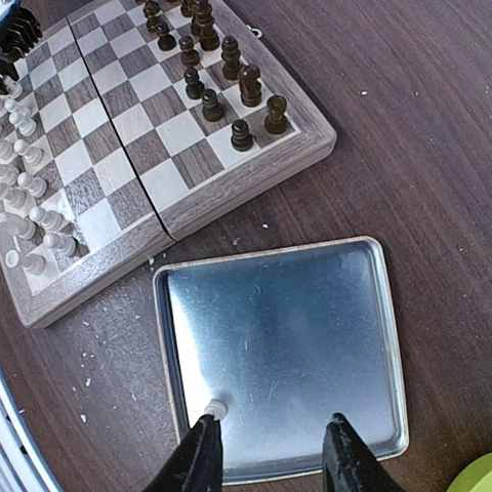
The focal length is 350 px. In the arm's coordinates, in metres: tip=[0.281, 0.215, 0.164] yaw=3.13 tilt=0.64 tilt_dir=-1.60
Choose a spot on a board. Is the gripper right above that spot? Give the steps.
Board: at (136, 169)
Going straight down, the gripper lands at: (268, 367)
Error right in the image ~ -0.096 m
Error up in the image ~ 0.142 m
Image right, in the arm's axes = (cos(yaw), sin(yaw)) = (cos(3.13), sin(3.13)) = (-1.000, 0.012)
Image up, in the arm's axes = (-sin(yaw), cos(yaw)) = (-0.012, -1.000)
Move = error right * image right + error up * image up = -0.096 * (-1.000, 0.012) + 0.142 * (-0.012, -1.000) = (0.094, -0.143) m
Target = tip + move = (0.281, 0.215) + (0.094, -0.143) = (0.375, 0.072) m
Length of the move = sqrt(0.094**2 + (-0.143)**2) = 0.171 m
Lined up (within 0.02 m)? 0.171 >= 0.02, so no
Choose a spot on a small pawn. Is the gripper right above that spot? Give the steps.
Small pawn: at (32, 185)
Going straight down, the gripper lands at: (268, 367)
Error right in the image ~ -0.183 m
Error up in the image ~ 0.131 m
Image right, in the arm's axes = (cos(yaw), sin(yaw)) = (cos(3.13), sin(3.13)) = (-1.000, 0.012)
Image up, in the arm's axes = (-sin(yaw), cos(yaw)) = (-0.012, -1.000)
Move = error right * image right + error up * image up = -0.183 * (-1.000, 0.012) + 0.131 * (-0.012, -1.000) = (0.181, -0.133) m
Target = tip + move = (0.281, 0.215) + (0.181, -0.133) = (0.462, 0.082) m
Length of the move = sqrt(0.181**2 + (-0.133)**2) = 0.225 m
Lined up (within 0.02 m)? 0.225 >= 0.02, so no
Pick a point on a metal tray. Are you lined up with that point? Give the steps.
Metal tray: at (280, 333)
Going straight down, the gripper lands at: (268, 367)
Error right in the image ~ 0.010 m
Error up in the image ~ 0.025 m
Image right, in the arm's axes = (cos(yaw), sin(yaw)) = (cos(3.13), sin(3.13)) = (-1.000, 0.012)
Image up, in the arm's axes = (-sin(yaw), cos(yaw)) = (-0.012, -1.000)
Move = error right * image right + error up * image up = 0.010 * (-1.000, 0.012) + 0.025 * (-0.012, -1.000) = (-0.010, -0.025) m
Target = tip + move = (0.281, 0.215) + (-0.010, -0.025) = (0.271, 0.190) m
Length of the move = sqrt((-0.010)**2 + (-0.025)**2) = 0.027 m
Lined up (within 0.02 m)? 0.027 >= 0.02, so no
